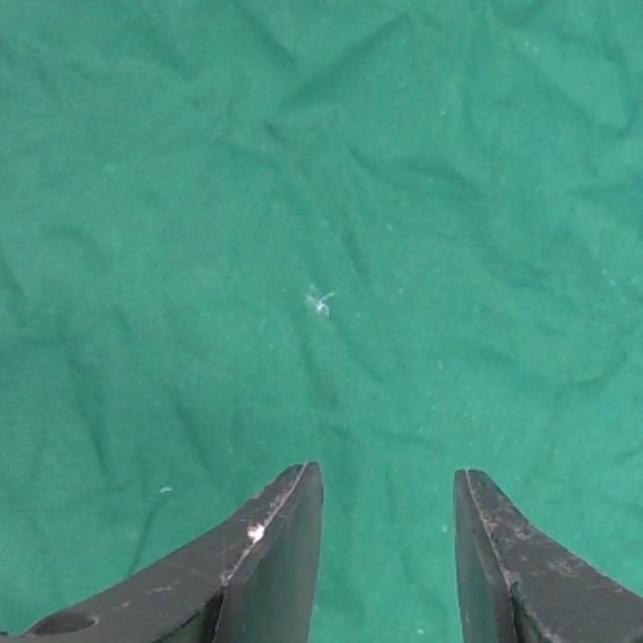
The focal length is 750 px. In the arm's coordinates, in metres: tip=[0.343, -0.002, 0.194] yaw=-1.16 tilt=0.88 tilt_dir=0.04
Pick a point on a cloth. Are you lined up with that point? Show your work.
Cloth: at (613, 189)
Going straight down, the gripper lands at: (232, 403)
Offset right in the image: about 0.191 m
Offset up in the image: about 0.100 m
Image right, in the arm's axes = (cos(yaw), sin(yaw)) = (cos(-1.16), sin(-1.16)) = (0.399, -0.917)
Image up, in the arm's axes = (-sin(yaw), cos(yaw)) = (0.917, 0.399)
Move = offset right * image right + offset up * image up = 0.191 * (0.399, -0.917) + 0.100 * (0.917, 0.399) = (0.168, -0.135) m
Target = tip + move = (0.343, -0.002) + (0.168, -0.135) = (0.511, -0.137) m
Length of the move = sqrt(0.168^2 + (-0.135)^2) = 0.216 m
Lined up (within 0.02 m)? 0.216 >= 0.02, so no
